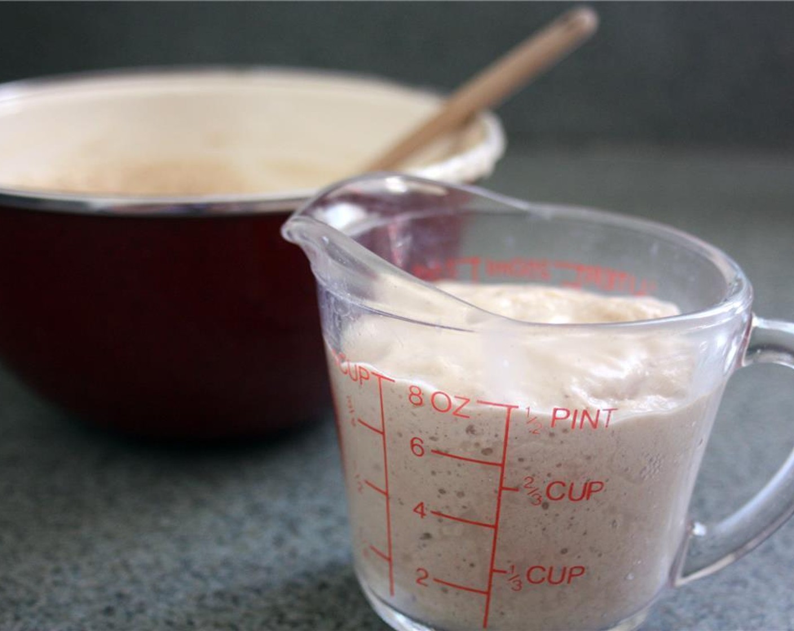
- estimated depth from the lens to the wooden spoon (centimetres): 54.3
